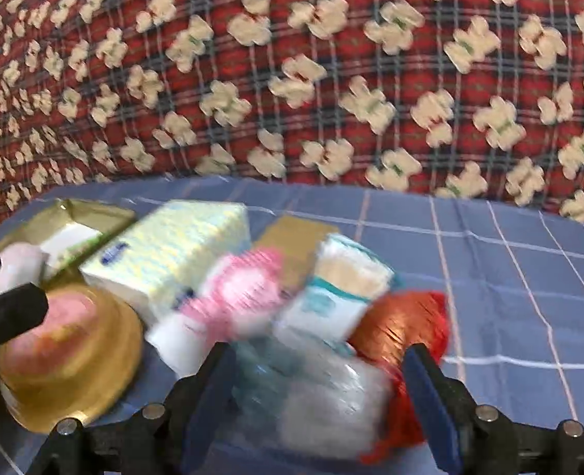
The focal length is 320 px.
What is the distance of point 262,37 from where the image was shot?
1.192ft

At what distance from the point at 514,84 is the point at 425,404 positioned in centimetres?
42.6

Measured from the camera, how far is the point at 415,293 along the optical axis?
204 mm

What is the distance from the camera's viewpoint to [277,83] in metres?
0.398

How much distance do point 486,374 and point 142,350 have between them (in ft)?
0.797

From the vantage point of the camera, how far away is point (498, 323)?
20.7 centimetres

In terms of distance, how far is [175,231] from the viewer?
243 millimetres

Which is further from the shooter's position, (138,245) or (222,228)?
(222,228)

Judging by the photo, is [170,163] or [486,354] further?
[170,163]

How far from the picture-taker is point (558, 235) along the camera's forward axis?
0.323 m

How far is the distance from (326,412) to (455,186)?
1.285 feet

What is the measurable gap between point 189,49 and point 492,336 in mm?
495

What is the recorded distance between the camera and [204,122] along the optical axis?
451mm

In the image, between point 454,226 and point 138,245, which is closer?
point 138,245

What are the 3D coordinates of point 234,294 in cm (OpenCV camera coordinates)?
(-3.5, 3.4, 18.8)

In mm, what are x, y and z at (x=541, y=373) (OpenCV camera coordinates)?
(176, 93, 159)

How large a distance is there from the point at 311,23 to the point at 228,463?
448 millimetres

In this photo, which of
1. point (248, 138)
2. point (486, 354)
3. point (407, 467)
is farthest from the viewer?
point (248, 138)

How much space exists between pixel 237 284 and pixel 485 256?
0.830ft

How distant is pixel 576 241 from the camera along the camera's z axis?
1.008ft

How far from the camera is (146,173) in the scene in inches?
20.98

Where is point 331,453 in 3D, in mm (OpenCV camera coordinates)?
(17, 102, 126)

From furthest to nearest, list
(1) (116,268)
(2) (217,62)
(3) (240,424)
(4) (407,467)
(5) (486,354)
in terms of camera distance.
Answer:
1. (2) (217,62)
2. (1) (116,268)
3. (5) (486,354)
4. (3) (240,424)
5. (4) (407,467)
